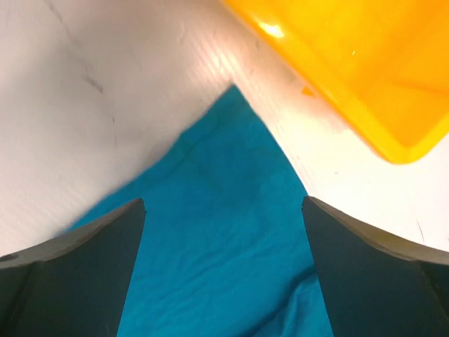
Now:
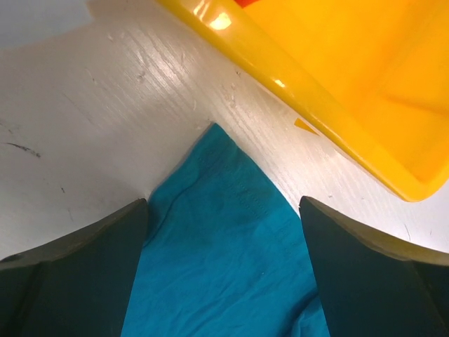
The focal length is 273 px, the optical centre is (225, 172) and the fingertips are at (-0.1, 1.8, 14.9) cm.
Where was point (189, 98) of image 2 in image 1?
[216, 62]
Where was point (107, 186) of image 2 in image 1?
[145, 122]
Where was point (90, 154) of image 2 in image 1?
[137, 95]
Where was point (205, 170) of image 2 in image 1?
[222, 123]
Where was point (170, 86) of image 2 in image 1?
[203, 51]
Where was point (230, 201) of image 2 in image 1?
[241, 155]
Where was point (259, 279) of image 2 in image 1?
[262, 238]
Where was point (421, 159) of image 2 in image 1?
[410, 129]
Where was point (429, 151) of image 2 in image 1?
[419, 123]
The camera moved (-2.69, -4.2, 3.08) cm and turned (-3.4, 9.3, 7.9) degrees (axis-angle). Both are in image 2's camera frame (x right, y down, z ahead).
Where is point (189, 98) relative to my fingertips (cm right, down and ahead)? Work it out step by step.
Same point in image 1: (216, 62)
Lens distortion: small
Without the rotation = (216, 62) rotated by (3.4, -9.3, -7.9) degrees = (153, 45)
Parallax in y = 45 - 98 = -53 px
Pixels from centre = 45 - 172 = -127 px
Depth = (focal length * move down - pixels from centre * move ahead) / parallax = (273 * (-4.2) - (-127) * 3.08) / (-53) = (-1146.6 - (-391.16)) / (-53) = -755.44 / (-53) = 14.3 cm
Right of the camera = (x - centre x) * depth / focal length = (189 - 225) * 14.3 / 273 = -1.9 cm
Down from the camera = (y - centre y) * depth / focal length = (98 - 172) * 14.3 / 273 = -3.9 cm
Offset = (right, down, depth) - fingertips = (-1.9, -3.9, 14.3) - (-0.1, 1.8, 14.9) = (-1.8, -5.7, -0.6) cm
Between the fingers? no
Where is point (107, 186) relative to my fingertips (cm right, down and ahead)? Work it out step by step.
Same point in image 1: (145, 122)
Lens distortion: small
Without the rotation = (145, 122) rotated by (3.4, -9.3, -7.9) degrees = (85, 117)
Parallax in y = 117 - 186 = -69 px
Pixels from centre = 117 - 172 = -55 px
Depth = (focal length * move down - pixels from centre * move ahead) / parallax = (273 * (-4.2) - (-55) * 3.08) / (-69) = (-1146.6 - (-169.4)) / (-69) = -977.2 / (-69) = 14.2 cm
Right of the camera = (x - centre x) * depth / focal length = (107 - 225) * 14.2 / 273 = -6.1 cm
Down from the camera = (y - centre y) * depth / focal length = (186 - 172) * 14.2 / 273 = 0.7 cm
Offset = (right, down, depth) - fingertips = (-6.1, 0.7, 14.2) - (-0.1, 1.8, 14.9) = (-6.0, -1.1, -0.7) cm
Between the fingers? no
